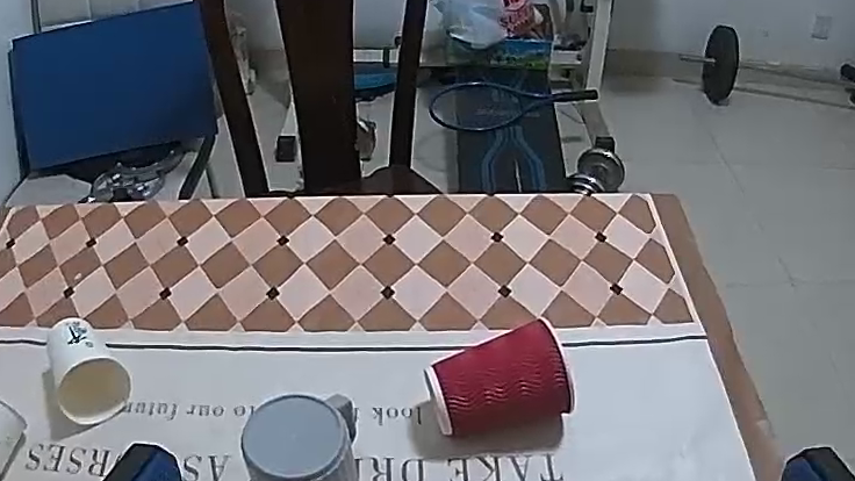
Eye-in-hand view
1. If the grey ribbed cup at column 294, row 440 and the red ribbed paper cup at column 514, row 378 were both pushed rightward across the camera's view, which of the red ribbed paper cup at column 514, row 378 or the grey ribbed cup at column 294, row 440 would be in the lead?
the red ribbed paper cup
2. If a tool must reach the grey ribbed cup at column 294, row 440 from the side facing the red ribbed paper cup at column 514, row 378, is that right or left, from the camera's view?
right
